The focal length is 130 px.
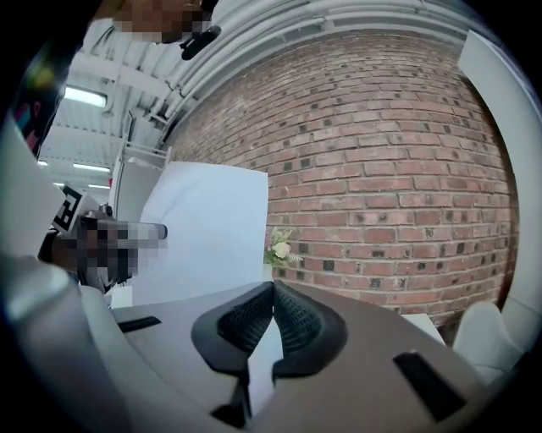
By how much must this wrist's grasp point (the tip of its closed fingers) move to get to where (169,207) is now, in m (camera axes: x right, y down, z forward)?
(-0.160, -0.065, 0.068)

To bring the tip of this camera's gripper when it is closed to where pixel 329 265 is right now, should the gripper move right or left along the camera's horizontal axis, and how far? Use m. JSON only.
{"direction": "right", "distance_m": 0.226}

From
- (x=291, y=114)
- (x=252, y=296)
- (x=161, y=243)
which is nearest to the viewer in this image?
(x=252, y=296)

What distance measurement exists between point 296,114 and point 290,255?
2.185ft

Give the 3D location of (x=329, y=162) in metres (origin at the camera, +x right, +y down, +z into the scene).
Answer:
(0.228, -0.211, 0.473)

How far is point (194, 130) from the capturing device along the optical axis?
1132 millimetres

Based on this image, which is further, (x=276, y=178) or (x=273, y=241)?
(x=276, y=178)

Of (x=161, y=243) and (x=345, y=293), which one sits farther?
(x=345, y=293)

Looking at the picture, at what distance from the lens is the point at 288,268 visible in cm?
54.1

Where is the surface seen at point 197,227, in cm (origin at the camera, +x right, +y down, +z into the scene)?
(-11.6, 2.0, 18.0)

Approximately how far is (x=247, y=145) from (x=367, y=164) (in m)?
0.631

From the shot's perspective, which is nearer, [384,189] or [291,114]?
[384,189]

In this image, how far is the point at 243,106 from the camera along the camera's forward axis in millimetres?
756

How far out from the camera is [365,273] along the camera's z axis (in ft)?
1.273

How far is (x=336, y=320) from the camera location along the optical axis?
2.00 inches

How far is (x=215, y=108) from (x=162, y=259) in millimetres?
1405

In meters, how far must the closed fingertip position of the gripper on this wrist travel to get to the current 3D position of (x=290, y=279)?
0.494

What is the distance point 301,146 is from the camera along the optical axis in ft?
1.759

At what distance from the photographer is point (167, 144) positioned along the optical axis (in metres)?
1.718

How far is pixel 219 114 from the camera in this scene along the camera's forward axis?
90.1 centimetres

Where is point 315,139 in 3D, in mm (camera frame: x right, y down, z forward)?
(186, -336, 504)

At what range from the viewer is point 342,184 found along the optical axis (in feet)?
1.468

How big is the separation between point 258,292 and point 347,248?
44.9 cm

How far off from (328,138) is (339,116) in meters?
0.129

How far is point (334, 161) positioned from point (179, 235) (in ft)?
1.794

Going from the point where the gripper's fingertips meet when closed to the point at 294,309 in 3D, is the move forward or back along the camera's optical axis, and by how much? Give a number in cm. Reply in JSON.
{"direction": "back", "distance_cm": 2.7}

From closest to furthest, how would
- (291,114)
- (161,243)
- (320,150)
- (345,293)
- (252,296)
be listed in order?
(252,296)
(161,243)
(345,293)
(320,150)
(291,114)
